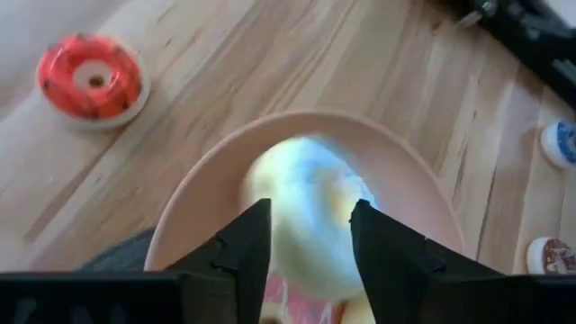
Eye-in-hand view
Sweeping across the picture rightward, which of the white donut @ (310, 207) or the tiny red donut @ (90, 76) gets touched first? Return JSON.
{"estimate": "the tiny red donut"}
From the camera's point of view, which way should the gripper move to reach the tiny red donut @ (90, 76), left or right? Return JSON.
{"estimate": "left"}
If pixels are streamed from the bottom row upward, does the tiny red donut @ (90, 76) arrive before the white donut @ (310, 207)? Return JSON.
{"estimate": "no"}
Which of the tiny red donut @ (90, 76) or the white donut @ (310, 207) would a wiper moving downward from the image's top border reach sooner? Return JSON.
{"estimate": "the tiny red donut"}
